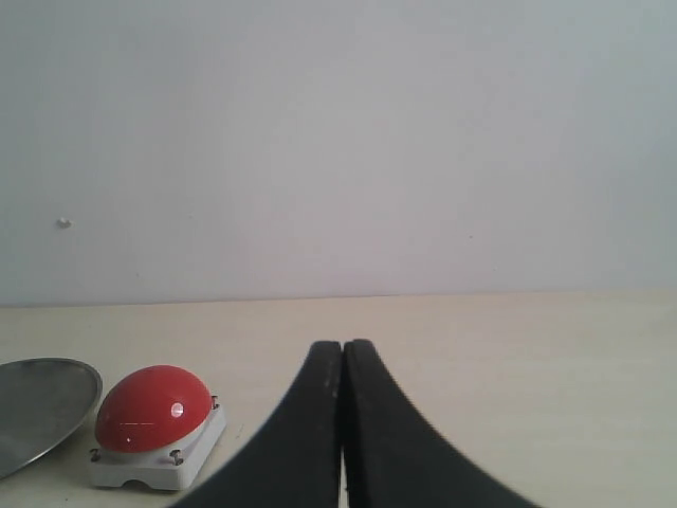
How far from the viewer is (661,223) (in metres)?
0.655

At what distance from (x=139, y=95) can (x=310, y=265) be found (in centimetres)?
30.0

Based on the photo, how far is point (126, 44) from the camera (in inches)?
24.30

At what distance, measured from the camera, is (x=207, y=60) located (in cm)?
61.8

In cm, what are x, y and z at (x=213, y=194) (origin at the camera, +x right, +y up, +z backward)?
(-16.0, 5.1, -67.6)

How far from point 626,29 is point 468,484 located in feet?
2.134

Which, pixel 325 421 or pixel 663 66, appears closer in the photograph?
pixel 325 421

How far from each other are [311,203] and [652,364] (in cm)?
41.1

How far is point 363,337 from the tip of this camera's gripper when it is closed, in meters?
0.491

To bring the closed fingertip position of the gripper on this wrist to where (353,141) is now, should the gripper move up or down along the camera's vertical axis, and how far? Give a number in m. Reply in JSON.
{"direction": "up", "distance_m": 0.147}

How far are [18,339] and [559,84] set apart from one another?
0.721 meters

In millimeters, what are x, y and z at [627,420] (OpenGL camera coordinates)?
(244, -157, -441)

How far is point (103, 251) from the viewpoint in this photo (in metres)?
0.713

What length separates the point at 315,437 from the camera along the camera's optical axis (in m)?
0.078

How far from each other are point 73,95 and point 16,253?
0.242 m

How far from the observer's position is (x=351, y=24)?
0.595 metres

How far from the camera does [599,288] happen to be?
68.9cm

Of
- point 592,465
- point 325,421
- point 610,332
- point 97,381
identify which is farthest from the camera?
point 610,332

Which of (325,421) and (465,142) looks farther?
(465,142)

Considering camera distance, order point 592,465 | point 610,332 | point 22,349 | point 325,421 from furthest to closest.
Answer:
point 22,349
point 610,332
point 592,465
point 325,421

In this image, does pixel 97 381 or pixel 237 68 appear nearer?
pixel 97 381

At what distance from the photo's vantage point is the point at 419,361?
1.792 feet

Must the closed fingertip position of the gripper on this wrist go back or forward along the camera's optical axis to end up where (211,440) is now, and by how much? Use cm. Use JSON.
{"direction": "forward", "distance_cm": 30.9}

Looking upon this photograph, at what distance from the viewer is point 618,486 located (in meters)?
0.376

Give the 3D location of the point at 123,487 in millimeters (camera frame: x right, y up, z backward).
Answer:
(-165, -196, -406)

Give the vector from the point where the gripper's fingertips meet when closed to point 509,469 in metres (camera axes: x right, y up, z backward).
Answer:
(0.129, -0.144, -0.277)

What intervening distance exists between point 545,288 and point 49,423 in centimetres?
58.9
